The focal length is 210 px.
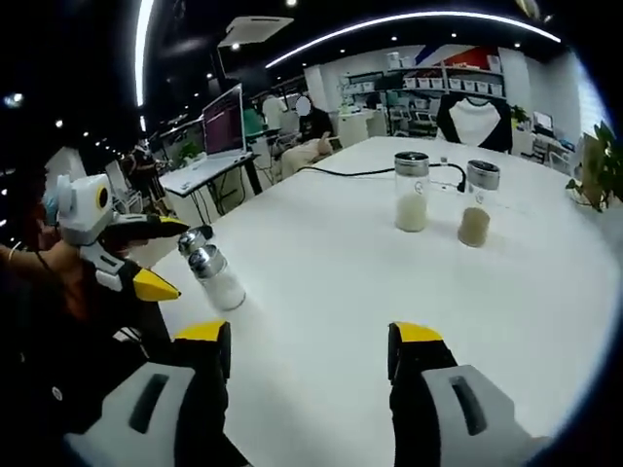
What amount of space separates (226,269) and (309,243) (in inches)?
6.19

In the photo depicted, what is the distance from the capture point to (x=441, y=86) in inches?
114.70

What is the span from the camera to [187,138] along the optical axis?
3754 millimetres

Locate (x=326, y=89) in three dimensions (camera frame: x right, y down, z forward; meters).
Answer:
(0.515, -4.269, 4.987)

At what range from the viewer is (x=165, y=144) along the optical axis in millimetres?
3417

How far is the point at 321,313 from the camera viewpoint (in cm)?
23.4

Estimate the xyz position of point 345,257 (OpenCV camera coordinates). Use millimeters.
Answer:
(55, 38, 308)

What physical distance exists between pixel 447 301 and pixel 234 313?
0.281m

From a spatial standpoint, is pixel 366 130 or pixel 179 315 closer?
pixel 179 315

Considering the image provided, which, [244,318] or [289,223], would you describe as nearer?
[244,318]

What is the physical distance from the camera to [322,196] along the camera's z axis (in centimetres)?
50.8

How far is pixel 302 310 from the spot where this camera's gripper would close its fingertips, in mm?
125

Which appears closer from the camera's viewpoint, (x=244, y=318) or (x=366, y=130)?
(x=244, y=318)

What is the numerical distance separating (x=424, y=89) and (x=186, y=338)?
17.515 feet

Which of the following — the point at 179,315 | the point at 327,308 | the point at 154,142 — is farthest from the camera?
the point at 154,142

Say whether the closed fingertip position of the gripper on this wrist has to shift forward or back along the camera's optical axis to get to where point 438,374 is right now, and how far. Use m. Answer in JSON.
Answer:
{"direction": "back", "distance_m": 0.085}

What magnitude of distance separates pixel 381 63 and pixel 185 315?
5.763 m

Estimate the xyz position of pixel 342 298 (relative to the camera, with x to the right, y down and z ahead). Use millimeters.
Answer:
(41, 83, 247)

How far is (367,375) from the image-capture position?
0.157 m

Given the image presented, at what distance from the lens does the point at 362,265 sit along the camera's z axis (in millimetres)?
285

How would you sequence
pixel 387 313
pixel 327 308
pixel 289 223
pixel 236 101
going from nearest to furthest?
pixel 387 313
pixel 327 308
pixel 289 223
pixel 236 101

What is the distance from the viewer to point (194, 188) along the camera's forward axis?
0.505 metres

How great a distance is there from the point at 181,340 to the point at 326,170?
24.87 inches

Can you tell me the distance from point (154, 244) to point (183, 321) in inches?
120.51

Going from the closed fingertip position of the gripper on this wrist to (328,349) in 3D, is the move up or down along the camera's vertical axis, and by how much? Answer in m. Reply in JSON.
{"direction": "down", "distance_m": 0.070}

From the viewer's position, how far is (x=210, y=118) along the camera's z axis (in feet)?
2.265

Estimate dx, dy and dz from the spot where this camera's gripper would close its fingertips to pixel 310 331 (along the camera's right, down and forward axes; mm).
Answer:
(-10, 58, 89)
